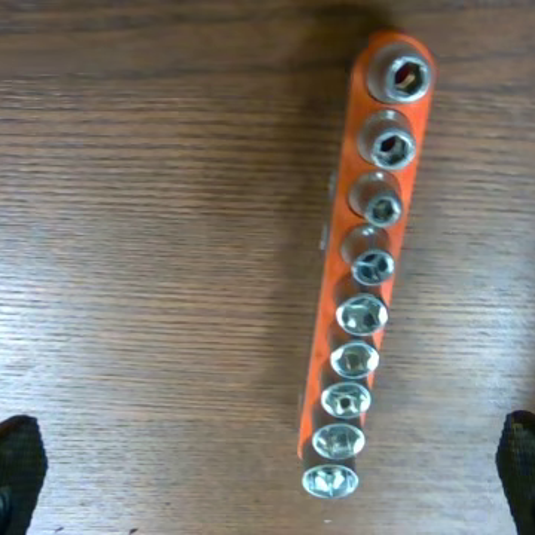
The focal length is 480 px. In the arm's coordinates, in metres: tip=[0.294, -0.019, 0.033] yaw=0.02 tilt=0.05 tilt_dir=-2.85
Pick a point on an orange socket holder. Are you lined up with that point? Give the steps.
Orange socket holder: pixel (364, 104)
Spot straight below the gripper: (279, 318)
Error right in the image ≈ 0.016 m
Error up in the image ≈ 0.060 m
Image right, in the arm's axes = (cos(yaw), sin(yaw)) = (cos(0.02), sin(0.02)) = (1.000, 0.020)
Image up, in the arm's axes = (-sin(yaw), cos(yaw)) = (-0.020, 1.000)
Move = error right × image right + error up × image up = 0.016 × (1.000, 0.020) + 0.060 × (-0.020, 1.000) = (0.015, 0.060) m
Target = tip + move = (0.294, -0.019) + (0.015, 0.060) = (0.309, 0.041) m
Length of the move = √(0.015² + 0.060²) = 0.062 m
Lined up (within 0.02 m)? 0.062 ≥ 0.02, so no
